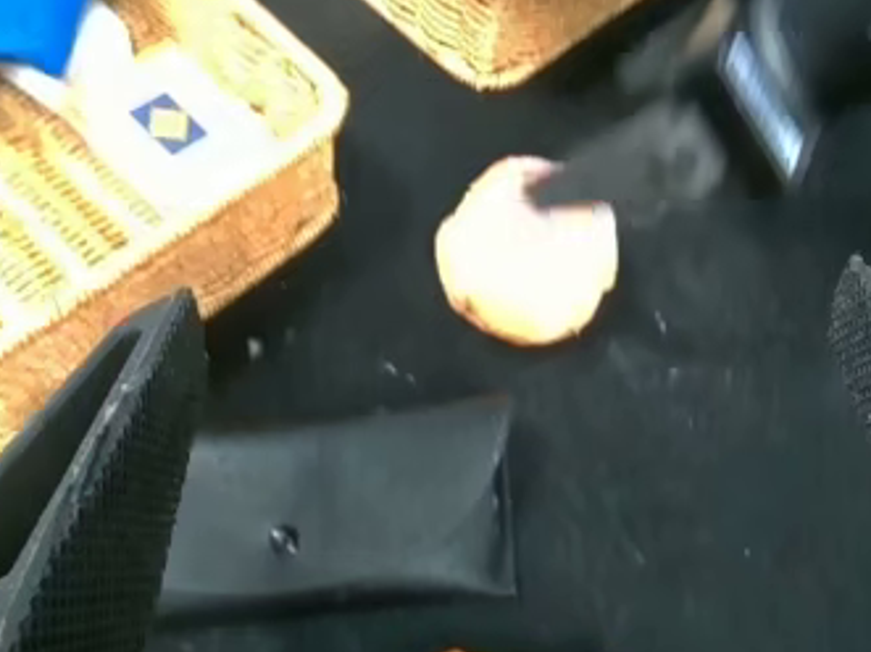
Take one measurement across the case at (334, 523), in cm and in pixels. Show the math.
Physical span ~ 6.0 cm
Edge pixels: (328, 424), (340, 600)
Span in pixels = sqrt((340 - 328)**2 + (600 - 424)**2) = 176 px
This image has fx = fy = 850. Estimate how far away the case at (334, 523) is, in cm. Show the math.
Distance from the camera = focal length * physical span / span in pixels = 850 * 6.0 / 176 = 29.0 cm
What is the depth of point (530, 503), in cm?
33.3
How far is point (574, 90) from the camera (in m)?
0.446
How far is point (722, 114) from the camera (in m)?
0.251
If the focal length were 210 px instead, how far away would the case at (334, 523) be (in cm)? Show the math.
Distance from the camera = focal length * physical span / span in pixels = 210 * 6.0 / 176 = 7.2 cm
